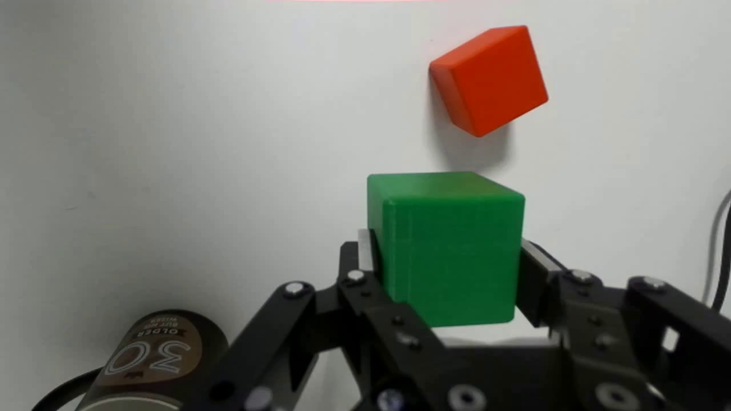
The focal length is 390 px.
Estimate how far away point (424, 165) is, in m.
0.305
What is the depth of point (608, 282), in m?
0.371
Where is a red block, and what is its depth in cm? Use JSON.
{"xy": [497, 79], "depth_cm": 23.6}
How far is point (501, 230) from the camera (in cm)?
14.2
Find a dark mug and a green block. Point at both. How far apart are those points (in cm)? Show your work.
Dark mug: at (151, 359), depth ≈ 27.3 cm
Green block: at (451, 256), depth ≈ 14.3 cm
Gap in the image plane ≈ 20.0 cm
Depth gap = 27.3 − 14.3 = 13.0 cm
Total distance = √(gap in the image plane² + depth gap²) = √(20.0² + 13.0²) = 23.9 cm
